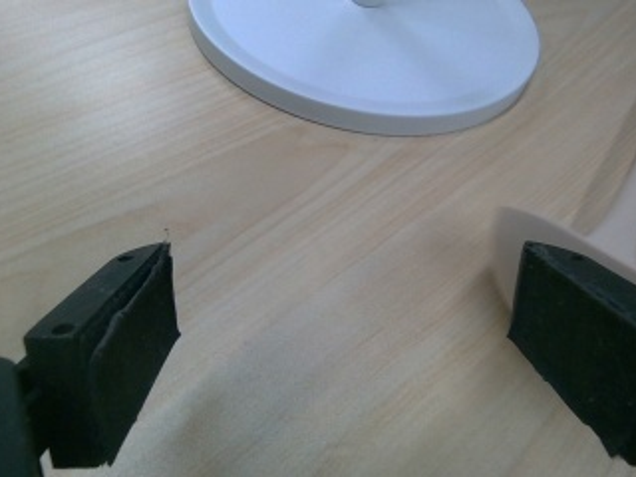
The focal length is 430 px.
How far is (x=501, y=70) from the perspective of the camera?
0.782 ft

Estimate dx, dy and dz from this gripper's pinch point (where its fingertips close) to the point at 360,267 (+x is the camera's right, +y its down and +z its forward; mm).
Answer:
(11, 4, 57)

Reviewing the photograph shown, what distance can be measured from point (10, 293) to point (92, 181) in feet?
0.176

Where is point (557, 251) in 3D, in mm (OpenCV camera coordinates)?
(50, 3, 92)

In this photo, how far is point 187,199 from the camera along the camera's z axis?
177 mm

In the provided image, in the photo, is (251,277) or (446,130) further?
(446,130)

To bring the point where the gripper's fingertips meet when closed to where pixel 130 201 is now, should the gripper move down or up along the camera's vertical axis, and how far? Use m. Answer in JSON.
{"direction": "up", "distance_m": 0.022}

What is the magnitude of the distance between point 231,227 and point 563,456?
0.459 feet

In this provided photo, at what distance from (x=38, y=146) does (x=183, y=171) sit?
0.064 meters

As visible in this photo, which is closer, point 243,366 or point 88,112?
point 243,366

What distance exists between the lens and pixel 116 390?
0.070 m

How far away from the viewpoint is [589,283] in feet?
0.257

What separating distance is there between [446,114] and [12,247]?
0.195 meters

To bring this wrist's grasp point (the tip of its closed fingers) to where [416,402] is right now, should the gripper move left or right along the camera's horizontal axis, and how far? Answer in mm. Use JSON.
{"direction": "right", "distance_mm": 27}

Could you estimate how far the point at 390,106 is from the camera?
0.208 meters

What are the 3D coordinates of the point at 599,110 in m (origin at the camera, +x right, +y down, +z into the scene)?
(0.159, -0.073, 0.248)

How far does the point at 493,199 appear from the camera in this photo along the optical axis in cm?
19.9

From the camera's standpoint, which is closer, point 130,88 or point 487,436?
point 487,436

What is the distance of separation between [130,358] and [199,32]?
0.199m

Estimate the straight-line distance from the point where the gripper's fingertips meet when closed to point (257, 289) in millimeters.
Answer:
54

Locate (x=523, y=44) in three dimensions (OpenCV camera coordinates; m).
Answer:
(0.120, -0.113, 0.255)

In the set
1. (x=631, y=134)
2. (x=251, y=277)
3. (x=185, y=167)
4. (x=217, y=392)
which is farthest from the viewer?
(x=631, y=134)

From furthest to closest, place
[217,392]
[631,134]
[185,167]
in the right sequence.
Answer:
[631,134], [185,167], [217,392]

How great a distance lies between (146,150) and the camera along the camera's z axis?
188mm

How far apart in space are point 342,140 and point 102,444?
168 millimetres

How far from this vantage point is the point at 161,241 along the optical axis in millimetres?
165

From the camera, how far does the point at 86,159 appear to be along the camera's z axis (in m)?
0.181
